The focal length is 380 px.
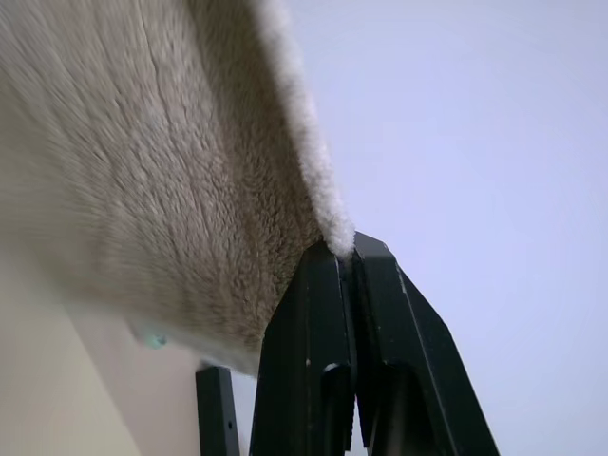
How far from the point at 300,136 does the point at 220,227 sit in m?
0.036

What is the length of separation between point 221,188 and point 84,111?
0.040 metres

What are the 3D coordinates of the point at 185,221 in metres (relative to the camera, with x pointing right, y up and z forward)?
(-0.031, 0.001, 0.102)

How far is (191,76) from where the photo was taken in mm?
93

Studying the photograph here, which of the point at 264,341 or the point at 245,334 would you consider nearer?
the point at 264,341

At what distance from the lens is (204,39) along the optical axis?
8.8 centimetres

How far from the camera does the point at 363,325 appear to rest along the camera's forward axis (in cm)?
6.6

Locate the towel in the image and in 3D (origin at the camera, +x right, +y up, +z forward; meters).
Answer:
(172, 172), at (-0.034, 0.015, 0.100)

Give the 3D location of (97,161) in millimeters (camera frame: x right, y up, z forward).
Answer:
(-55, 18, 101)

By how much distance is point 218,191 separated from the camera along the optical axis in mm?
100

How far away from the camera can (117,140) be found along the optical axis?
98mm

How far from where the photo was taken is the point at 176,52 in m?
0.091

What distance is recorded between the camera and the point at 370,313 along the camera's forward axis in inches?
2.55

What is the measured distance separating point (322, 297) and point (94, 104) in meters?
0.077

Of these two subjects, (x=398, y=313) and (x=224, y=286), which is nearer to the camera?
(x=398, y=313)

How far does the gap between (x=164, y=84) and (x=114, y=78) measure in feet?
0.041

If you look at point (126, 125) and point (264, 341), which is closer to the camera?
point (264, 341)

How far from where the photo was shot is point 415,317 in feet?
0.215
